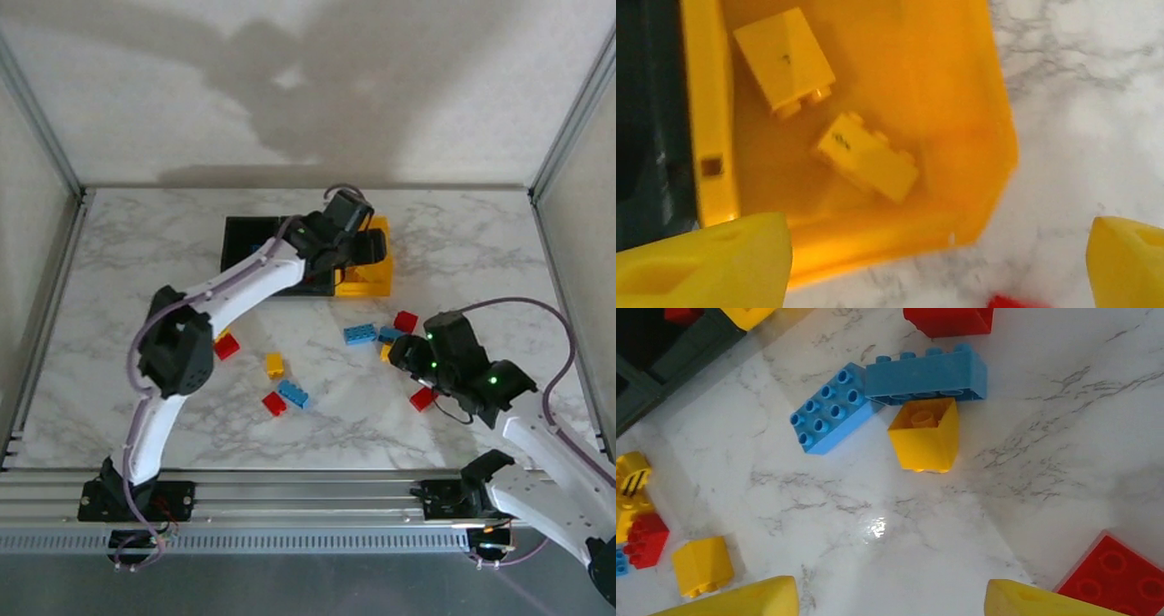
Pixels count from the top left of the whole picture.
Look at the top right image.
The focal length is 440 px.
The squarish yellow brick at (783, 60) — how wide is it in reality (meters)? 0.032 m.
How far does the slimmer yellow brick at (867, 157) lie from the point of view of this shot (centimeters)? 20.5 cm.
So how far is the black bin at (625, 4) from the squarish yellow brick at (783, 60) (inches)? 3.2 in.
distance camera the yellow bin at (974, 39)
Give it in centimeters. 19.0 cm.
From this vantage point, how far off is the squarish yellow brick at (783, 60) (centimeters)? 19.7 cm.
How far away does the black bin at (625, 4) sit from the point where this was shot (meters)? 0.203 m.
